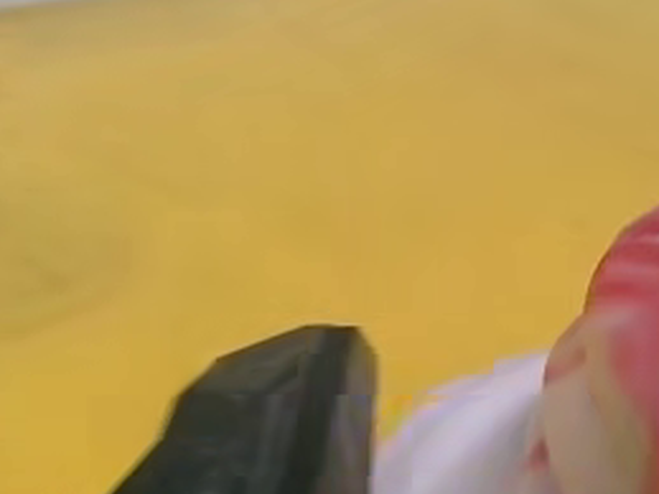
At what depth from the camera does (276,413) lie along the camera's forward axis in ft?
0.241

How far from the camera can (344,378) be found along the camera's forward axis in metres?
0.081

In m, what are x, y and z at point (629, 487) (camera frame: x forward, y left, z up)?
(0.092, -0.029, -0.023)

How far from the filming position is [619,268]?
0.102m

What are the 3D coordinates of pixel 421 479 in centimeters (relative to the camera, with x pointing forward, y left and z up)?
(14.0, -1.3, -3.3)

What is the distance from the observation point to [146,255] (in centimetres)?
22.3

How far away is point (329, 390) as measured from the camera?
0.253 feet

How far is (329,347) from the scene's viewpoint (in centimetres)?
8.5

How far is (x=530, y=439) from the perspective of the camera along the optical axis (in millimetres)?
119

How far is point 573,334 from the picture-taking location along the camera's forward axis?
0.345ft

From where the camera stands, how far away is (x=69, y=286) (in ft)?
0.697
